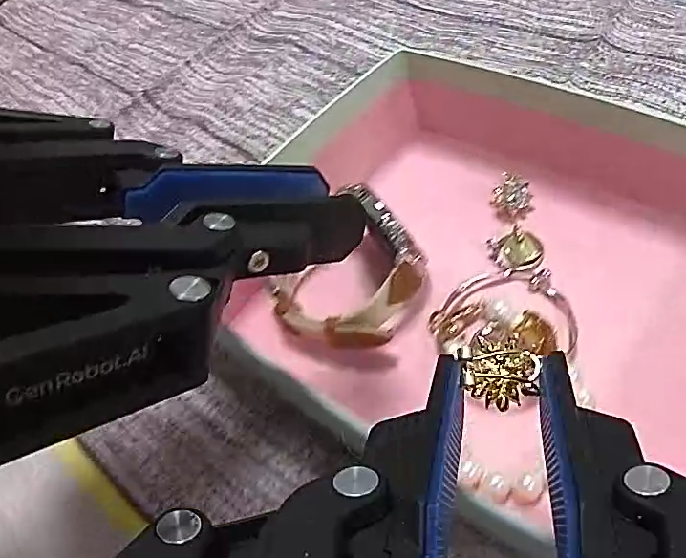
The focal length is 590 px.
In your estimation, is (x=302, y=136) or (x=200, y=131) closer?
(x=302, y=136)

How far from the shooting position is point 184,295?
0.10 m

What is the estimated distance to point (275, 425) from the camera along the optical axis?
8.28 inches

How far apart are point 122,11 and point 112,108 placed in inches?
6.23

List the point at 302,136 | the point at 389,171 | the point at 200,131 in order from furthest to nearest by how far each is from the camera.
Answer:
the point at 200,131
the point at 389,171
the point at 302,136

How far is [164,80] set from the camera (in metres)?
0.36

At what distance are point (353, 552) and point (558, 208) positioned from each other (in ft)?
0.62

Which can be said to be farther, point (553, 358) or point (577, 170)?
point (577, 170)

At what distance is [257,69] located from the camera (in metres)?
0.34

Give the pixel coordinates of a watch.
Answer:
[358,320]

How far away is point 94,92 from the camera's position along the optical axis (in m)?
0.38

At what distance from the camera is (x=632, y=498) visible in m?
0.07

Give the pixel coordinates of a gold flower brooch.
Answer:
(502,373)

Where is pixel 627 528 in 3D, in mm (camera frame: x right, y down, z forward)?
(36, 36, 69)

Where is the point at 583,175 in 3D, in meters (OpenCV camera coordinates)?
(0.099, -0.043, 0.227)

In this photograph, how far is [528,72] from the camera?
0.29 meters

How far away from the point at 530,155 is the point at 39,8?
0.54 meters

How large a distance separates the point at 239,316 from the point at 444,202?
0.10m

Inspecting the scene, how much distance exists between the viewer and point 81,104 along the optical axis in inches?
14.63
